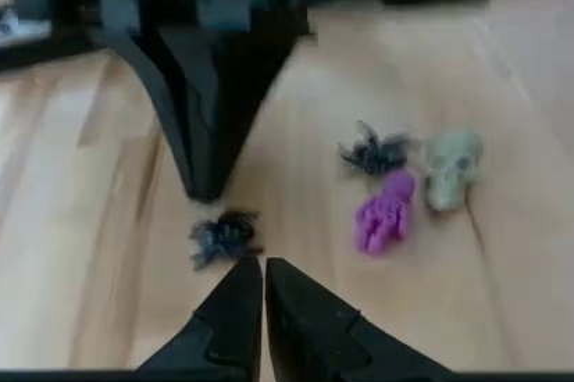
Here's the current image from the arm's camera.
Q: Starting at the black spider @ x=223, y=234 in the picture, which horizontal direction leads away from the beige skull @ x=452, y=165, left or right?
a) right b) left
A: b)
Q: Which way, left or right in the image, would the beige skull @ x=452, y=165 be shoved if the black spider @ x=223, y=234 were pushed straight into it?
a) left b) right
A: b)
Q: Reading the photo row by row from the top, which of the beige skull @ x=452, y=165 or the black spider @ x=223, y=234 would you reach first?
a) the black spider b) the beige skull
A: b)
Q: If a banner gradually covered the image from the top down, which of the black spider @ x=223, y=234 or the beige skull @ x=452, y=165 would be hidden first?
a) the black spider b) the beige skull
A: b)
